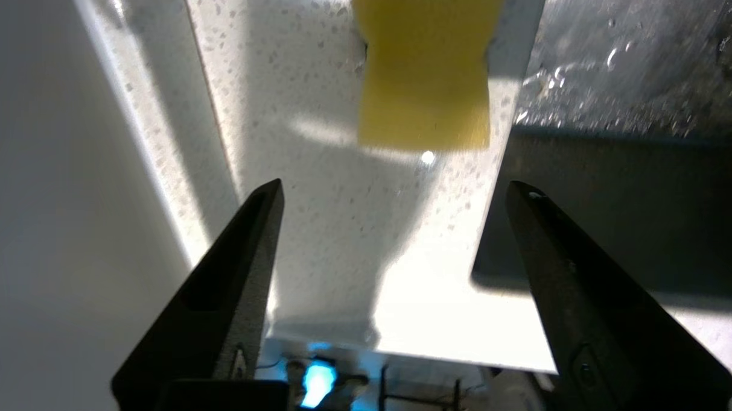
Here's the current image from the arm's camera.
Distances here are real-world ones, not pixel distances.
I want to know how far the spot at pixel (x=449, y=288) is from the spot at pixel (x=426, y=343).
70 millimeters

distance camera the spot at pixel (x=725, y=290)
277 millimeters

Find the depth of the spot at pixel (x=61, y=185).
229 millimeters

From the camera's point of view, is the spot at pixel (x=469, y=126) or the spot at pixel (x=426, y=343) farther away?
the spot at pixel (x=426, y=343)

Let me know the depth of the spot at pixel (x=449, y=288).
294 millimeters

